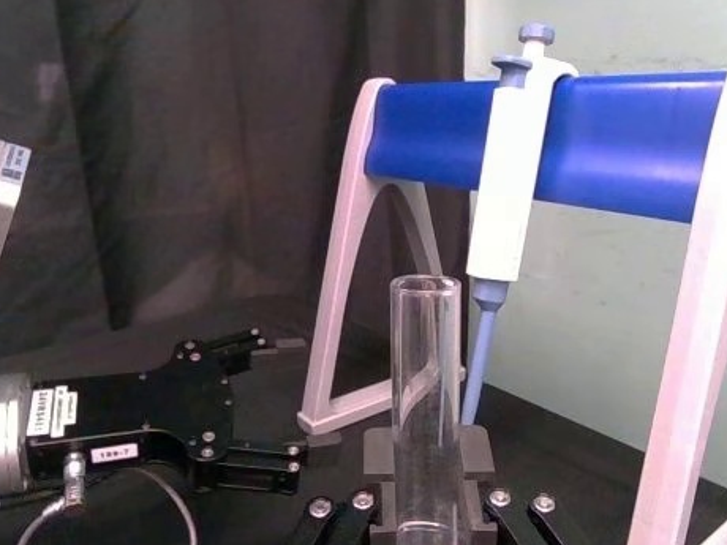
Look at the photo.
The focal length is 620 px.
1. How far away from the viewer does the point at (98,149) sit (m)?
0.688
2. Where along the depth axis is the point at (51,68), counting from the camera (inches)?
25.0
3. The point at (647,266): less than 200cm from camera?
yes
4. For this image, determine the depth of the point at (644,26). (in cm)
66.7
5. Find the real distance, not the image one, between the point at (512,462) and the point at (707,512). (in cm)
13.3
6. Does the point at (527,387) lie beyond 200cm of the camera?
no
